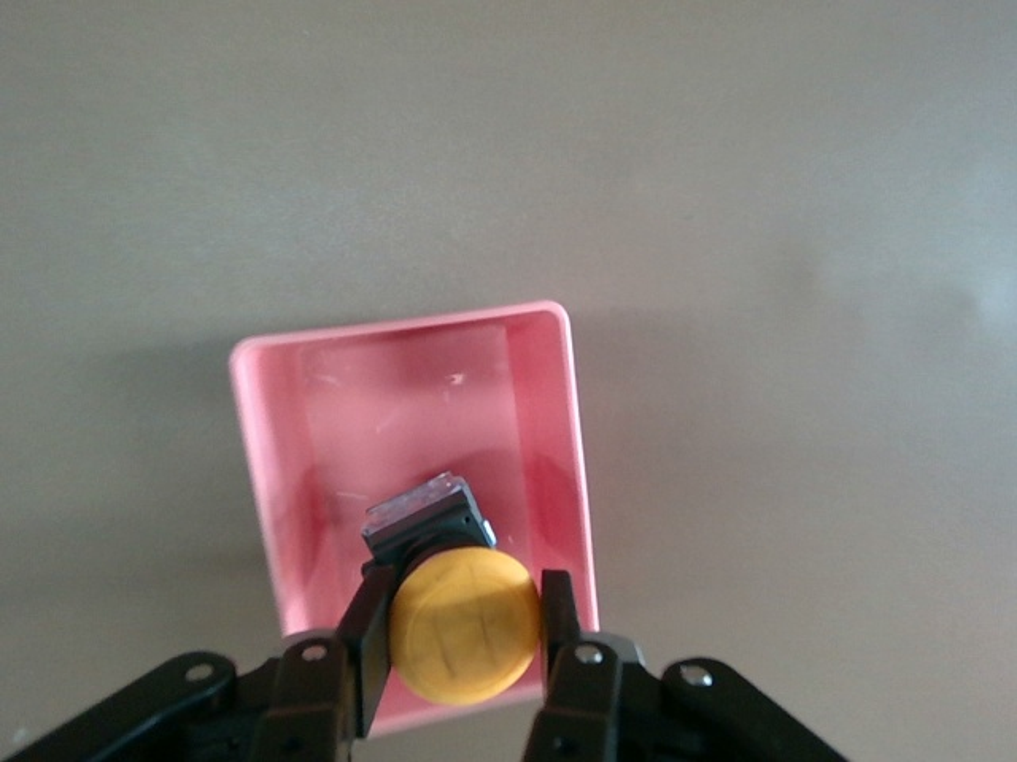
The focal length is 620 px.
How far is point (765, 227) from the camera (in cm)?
29.4
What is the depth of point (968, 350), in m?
0.328
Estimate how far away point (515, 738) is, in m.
0.307
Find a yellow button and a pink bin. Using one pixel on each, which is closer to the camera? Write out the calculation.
Yellow button: pixel (464, 618), depth ≈ 14.7 cm
Pink bin: pixel (358, 411), depth ≈ 26.7 cm
Depths: 14.7 < 26.7
Closer: yellow button
